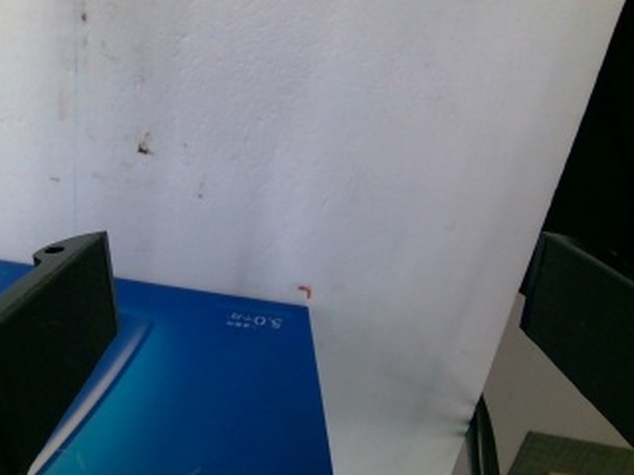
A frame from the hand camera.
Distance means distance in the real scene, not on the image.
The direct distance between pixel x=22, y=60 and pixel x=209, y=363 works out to 19.5 cm.
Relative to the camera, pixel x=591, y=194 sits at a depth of 37.1 cm.
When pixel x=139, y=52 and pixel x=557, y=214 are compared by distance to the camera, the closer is pixel x=139, y=52.
